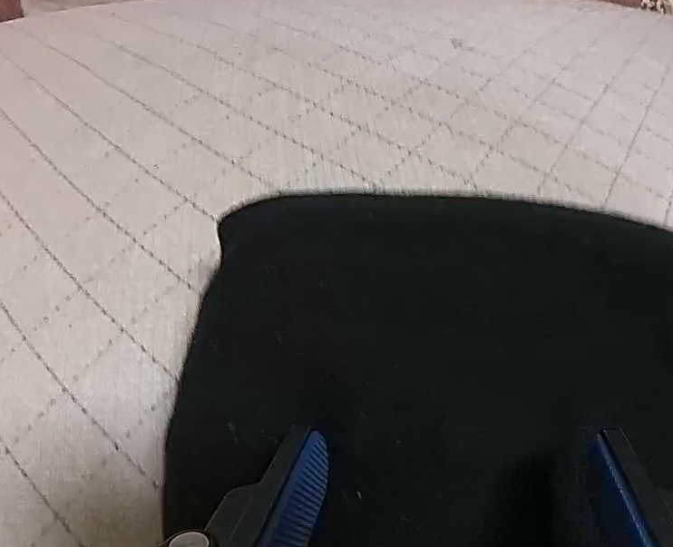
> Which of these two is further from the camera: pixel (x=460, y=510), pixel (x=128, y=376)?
Pixel (x=128, y=376).
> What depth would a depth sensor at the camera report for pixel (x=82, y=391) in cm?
17.5 cm.
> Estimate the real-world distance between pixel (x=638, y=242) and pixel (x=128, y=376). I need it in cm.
18.0 cm.
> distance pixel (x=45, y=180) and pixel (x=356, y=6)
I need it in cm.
26.4 cm.
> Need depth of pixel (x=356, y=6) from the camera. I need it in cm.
39.5 cm.
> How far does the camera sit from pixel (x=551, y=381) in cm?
15.1 cm.
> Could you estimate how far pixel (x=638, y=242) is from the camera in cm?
17.1 cm.
